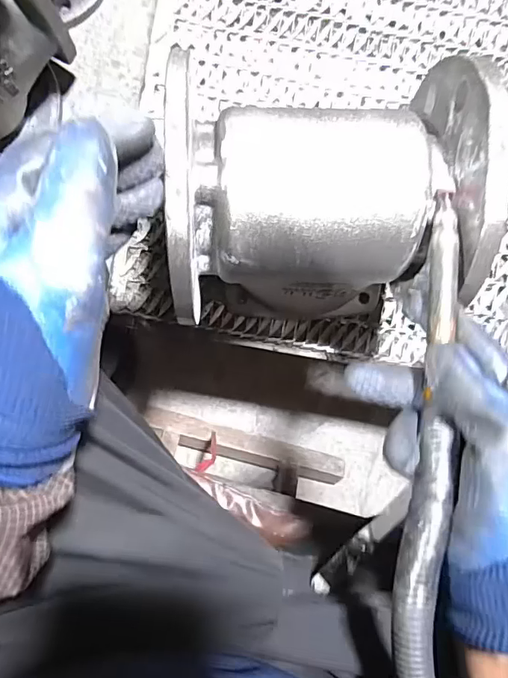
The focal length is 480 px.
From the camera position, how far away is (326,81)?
0.458 meters

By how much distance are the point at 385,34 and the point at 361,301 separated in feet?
0.819

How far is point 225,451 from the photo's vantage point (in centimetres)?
64.4

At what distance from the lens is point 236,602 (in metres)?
0.291

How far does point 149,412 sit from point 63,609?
1.264 ft

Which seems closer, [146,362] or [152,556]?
[152,556]

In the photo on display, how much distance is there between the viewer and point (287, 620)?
29.0 cm

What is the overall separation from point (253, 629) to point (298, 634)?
28 millimetres

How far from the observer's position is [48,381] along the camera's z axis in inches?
7.35

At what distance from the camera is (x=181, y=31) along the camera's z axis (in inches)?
17.45

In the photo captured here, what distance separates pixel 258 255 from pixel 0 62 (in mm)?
395

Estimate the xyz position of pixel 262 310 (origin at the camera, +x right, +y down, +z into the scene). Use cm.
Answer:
(0.8, -2.6, 44.6)

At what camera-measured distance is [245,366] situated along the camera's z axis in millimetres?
664

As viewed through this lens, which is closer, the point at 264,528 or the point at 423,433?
the point at 423,433

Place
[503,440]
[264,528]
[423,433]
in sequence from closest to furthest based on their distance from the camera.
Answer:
[503,440] < [423,433] < [264,528]

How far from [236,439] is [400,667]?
42.5cm

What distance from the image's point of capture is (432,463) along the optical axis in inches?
9.85

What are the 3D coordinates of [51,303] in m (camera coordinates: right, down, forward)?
(-0.076, -0.013, 0.179)

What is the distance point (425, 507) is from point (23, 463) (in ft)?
0.635

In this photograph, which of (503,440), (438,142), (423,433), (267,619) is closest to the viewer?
(503,440)

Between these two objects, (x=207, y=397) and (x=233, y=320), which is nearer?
(x=233, y=320)

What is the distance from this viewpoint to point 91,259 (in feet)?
0.602

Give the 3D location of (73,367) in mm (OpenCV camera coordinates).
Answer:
(-73, 12, 191)
